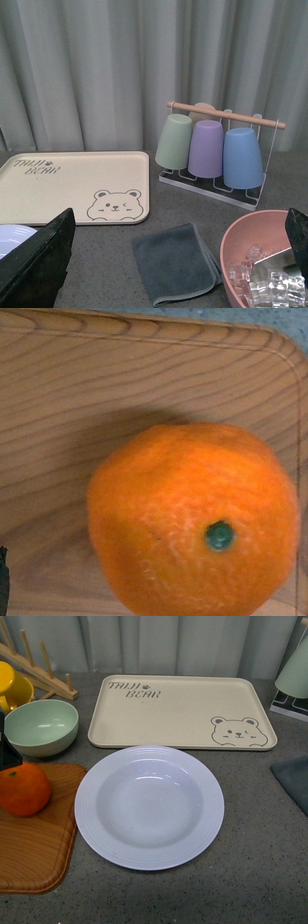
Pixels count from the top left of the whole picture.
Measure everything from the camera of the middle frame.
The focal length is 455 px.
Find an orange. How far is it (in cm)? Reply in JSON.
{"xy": [192, 525], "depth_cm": 13.0}
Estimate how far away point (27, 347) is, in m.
0.187
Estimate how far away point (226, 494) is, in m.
0.132
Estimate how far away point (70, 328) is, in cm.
19.1
